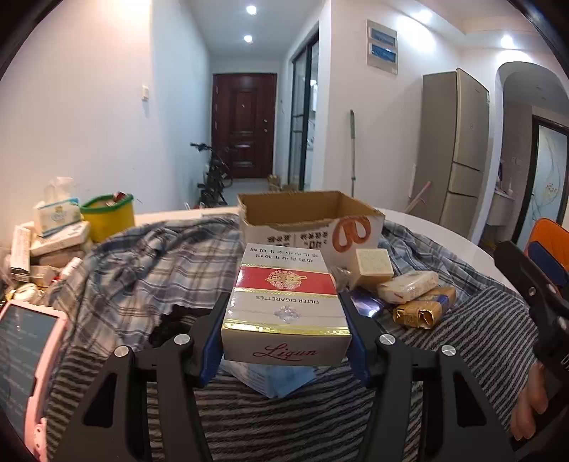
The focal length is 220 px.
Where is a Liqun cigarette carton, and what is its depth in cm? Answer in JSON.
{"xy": [286, 302], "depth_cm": 10.1}
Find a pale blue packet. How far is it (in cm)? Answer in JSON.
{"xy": [281, 382], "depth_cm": 13.4}
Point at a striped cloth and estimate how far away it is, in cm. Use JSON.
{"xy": [285, 419], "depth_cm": 11.4}
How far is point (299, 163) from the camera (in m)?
2.738
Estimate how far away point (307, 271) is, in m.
0.129
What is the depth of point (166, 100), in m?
1.300
